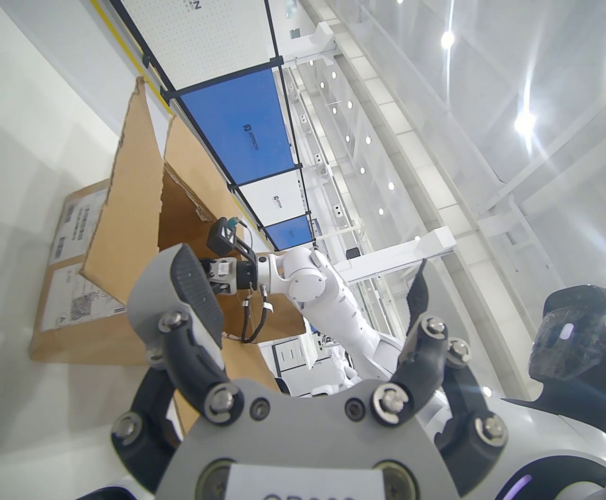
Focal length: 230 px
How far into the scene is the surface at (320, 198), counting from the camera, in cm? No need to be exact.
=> Its depth is about 666 centimetres.
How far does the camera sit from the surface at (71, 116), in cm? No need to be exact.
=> Roughly 35 centimetres from the viewpoint.
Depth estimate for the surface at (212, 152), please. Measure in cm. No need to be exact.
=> It's roughly 275 centimetres from the lens.
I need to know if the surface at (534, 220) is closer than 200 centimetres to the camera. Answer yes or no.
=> no
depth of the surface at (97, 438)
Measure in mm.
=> Approximately 261 millimetres.
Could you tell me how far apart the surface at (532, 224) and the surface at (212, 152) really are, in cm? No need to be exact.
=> That's roughly 512 centimetres.
